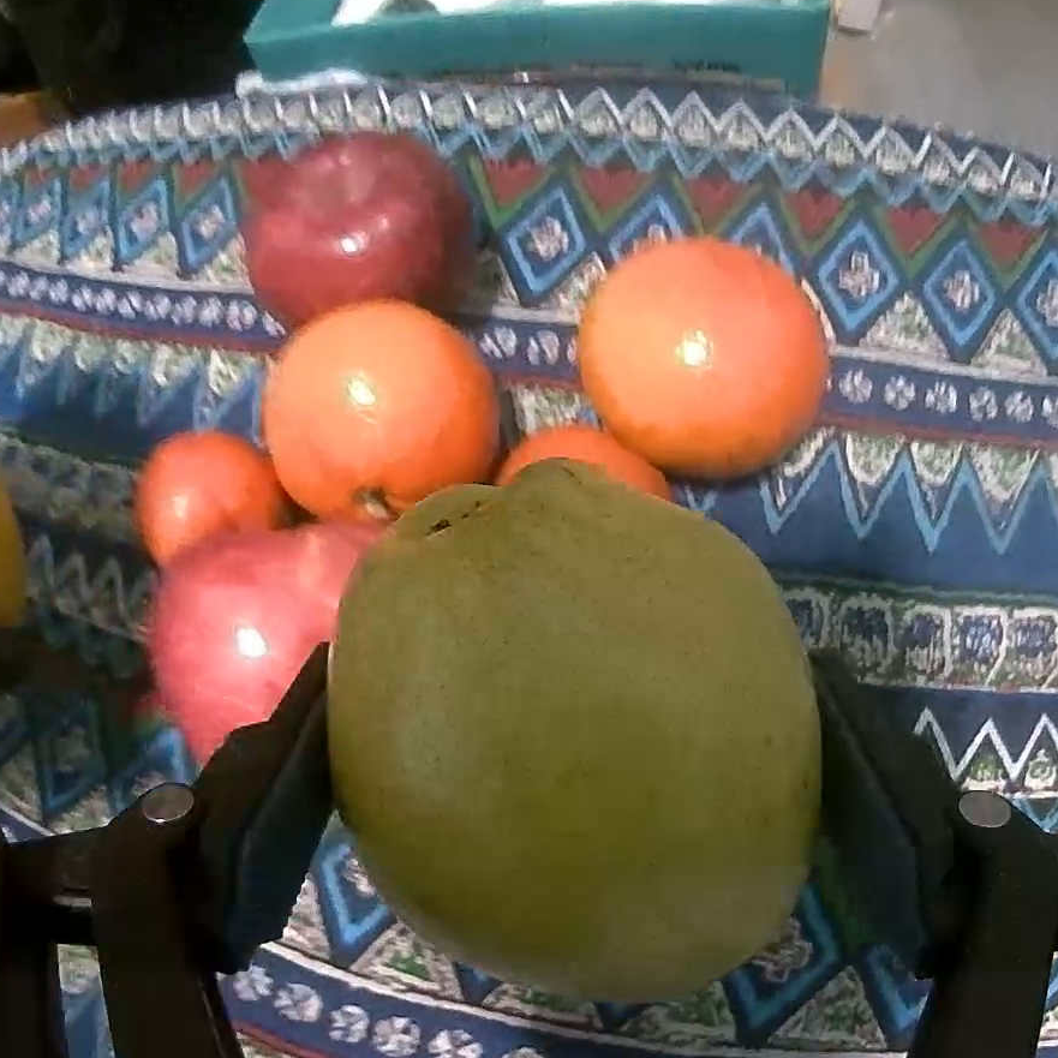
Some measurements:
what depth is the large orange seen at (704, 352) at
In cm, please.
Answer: 16.9 centimetres
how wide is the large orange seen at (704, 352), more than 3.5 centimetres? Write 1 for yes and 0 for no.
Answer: 1
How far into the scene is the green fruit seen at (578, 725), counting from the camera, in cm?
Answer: 7.1 centimetres
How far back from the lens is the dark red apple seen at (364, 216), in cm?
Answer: 18.7 centimetres
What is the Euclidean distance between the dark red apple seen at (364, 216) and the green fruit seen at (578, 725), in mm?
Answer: 161 millimetres
